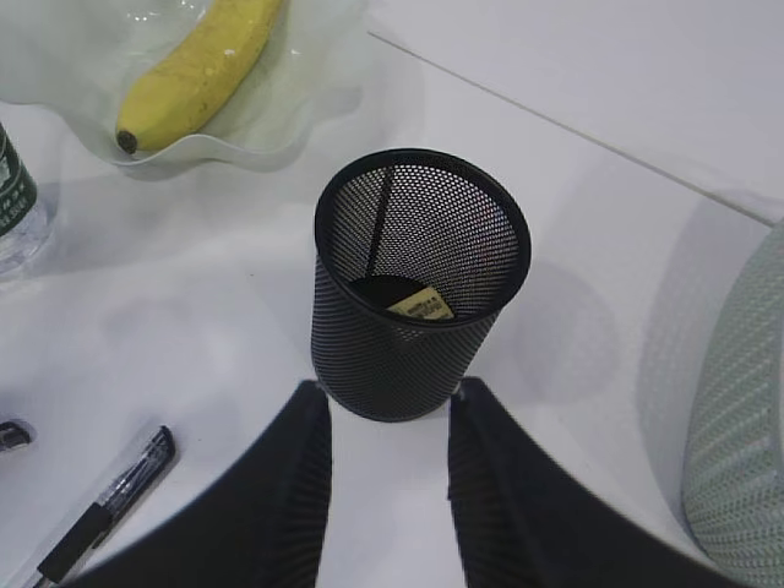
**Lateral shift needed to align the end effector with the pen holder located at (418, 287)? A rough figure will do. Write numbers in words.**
two centimetres to the right

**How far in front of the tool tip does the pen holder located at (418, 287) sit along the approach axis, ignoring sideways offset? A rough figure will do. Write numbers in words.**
nineteen centimetres

